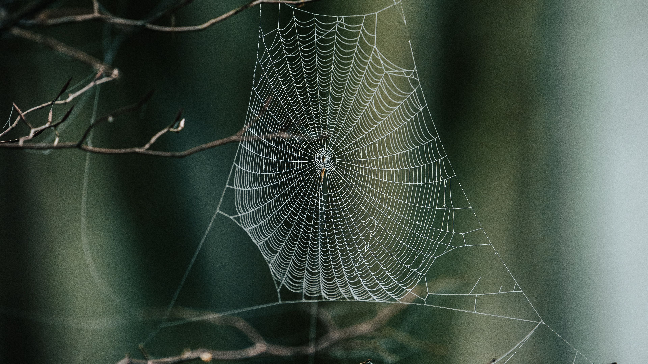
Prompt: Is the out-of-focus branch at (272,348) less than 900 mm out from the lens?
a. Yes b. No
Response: a

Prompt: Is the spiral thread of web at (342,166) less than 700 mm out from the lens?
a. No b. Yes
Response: b

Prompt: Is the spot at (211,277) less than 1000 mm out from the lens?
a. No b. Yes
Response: b

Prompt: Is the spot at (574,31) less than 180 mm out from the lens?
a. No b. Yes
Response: a

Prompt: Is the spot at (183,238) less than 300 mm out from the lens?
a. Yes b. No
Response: b

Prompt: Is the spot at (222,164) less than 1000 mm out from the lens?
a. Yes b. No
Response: a

